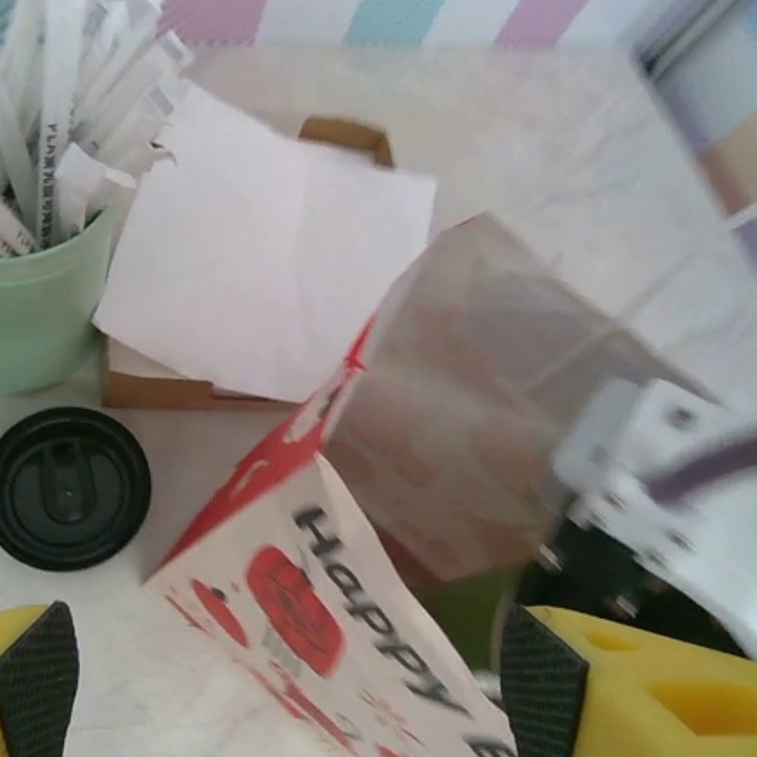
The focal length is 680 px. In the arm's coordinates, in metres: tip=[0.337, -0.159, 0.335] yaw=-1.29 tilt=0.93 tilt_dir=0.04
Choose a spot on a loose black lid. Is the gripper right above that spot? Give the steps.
Loose black lid: at (64, 487)
Where the gripper would land: (112, 688)
Error right in the image ≈ -0.037 m
Error up in the image ≈ 0.104 m
Image right, in the arm's axes = (cos(yaw), sin(yaw)) = (cos(-1.29), sin(-1.29)) = (0.277, -0.961)
Image up, in the arm's axes = (-sin(yaw), cos(yaw)) = (0.961, 0.277)
Move = error right * image right + error up * image up = -0.037 * (0.277, -0.961) + 0.104 * (0.961, 0.277) = (0.090, 0.064) m
New position = tip + move = (0.337, -0.159) + (0.090, 0.064) = (0.427, -0.095) m
Length of the move = sqrt(0.090^2 + 0.064^2) = 0.110 m
Lined up (within 0.02 m)? 0.110 >= 0.02, so no
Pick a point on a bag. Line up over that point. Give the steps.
Bag: at (312, 626)
Where the gripper would land: (112, 688)
Error right in the image ≈ 0.053 m
Error up in the image ≈ 0.017 m
Image right, in the arm's axes = (cos(yaw), sin(yaw)) = (cos(-1.29), sin(-1.29)) = (0.277, -0.961)
Image up, in the arm's axes = (-sin(yaw), cos(yaw)) = (0.961, 0.277)
Move = error right * image right + error up * image up = 0.053 * (0.277, -0.961) + 0.017 * (0.961, 0.277) = (0.031, -0.046) m
New position = tip + move = (0.337, -0.159) + (0.031, -0.046) = (0.368, -0.205) m
Length of the move = sqrt(0.031^2 + (-0.046)^2) = 0.055 m
Lined up to begin with (within 0.02 m)? 0.055 >= 0.02, so no
